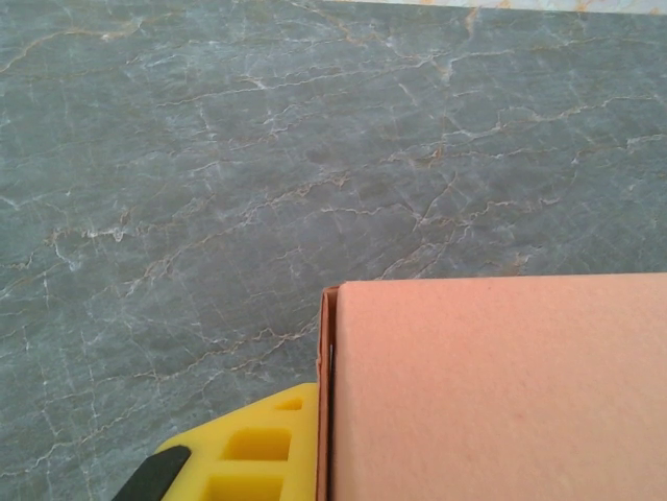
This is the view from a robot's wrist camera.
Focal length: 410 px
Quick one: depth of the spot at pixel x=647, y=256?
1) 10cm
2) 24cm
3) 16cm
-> 2
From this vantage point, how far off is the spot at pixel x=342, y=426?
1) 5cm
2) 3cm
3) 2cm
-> 1
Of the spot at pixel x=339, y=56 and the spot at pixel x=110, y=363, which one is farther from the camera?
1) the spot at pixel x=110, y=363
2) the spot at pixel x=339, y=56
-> 2
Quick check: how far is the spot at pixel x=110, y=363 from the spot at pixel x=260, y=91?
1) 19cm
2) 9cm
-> 1
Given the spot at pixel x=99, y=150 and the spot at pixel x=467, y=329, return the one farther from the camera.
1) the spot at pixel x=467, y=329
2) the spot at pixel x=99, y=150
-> 2
